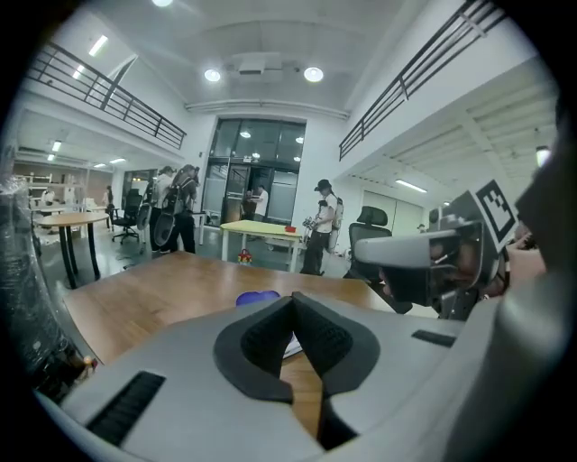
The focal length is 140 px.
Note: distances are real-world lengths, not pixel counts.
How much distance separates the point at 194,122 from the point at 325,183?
18.297 feet

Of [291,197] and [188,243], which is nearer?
[188,243]

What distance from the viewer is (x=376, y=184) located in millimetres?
4409

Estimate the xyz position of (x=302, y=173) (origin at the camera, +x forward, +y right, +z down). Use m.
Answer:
(4.260, 0.401, -1.825)

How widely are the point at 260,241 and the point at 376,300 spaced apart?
3.66 metres

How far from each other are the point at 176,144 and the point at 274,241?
4.82m

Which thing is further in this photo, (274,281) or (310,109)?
(310,109)

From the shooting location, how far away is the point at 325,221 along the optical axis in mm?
1844

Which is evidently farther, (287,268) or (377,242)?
(287,268)

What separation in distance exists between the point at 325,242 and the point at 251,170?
383.3cm

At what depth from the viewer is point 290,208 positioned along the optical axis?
464.9 centimetres

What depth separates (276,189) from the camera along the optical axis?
15.006ft

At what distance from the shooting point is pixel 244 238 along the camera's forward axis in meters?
2.43

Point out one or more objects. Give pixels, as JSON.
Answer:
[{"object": "blue lid", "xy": [259, 297]}]

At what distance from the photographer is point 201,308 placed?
289 millimetres

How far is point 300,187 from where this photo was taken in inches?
169.87

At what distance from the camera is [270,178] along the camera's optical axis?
4.52 meters

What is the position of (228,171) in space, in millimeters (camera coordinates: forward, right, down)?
(4394, -2185, -2046)
